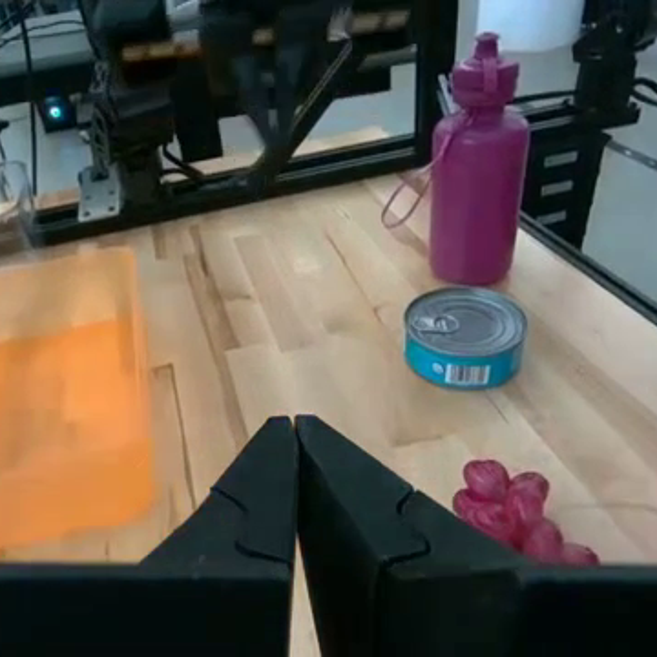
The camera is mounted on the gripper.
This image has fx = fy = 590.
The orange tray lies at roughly 50 cm from the camera.
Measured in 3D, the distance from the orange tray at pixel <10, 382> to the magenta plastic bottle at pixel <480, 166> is 42 cm.
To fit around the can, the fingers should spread 8 cm.
